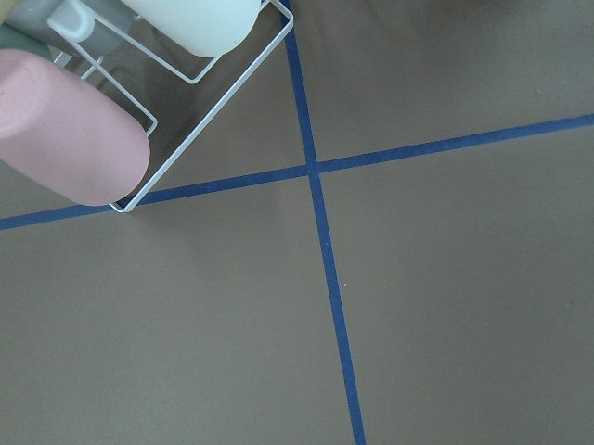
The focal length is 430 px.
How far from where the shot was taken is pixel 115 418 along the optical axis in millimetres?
392

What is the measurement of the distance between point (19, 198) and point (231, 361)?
24.1 centimetres

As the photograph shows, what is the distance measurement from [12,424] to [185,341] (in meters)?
0.18

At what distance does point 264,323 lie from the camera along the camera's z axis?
1.271 ft

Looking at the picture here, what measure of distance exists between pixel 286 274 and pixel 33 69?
0.790ft

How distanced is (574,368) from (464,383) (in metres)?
0.10

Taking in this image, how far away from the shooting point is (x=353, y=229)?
0.38 metres

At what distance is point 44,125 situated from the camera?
0.768ft

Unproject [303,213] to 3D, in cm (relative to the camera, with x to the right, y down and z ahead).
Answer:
(0.5, -1.0, 38.4)

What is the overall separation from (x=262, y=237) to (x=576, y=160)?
0.28 meters

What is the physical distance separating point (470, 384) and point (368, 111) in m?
0.26

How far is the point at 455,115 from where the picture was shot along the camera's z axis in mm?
379

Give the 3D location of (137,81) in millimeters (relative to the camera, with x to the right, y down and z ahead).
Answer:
(-142, -128, 383)

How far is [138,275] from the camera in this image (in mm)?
388

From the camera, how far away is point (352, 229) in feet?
1.26

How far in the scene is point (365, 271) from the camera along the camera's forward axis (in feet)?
1.26

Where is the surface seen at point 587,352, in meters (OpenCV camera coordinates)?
(0.258, 0.114, 0.383)

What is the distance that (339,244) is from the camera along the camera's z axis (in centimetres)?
38.4
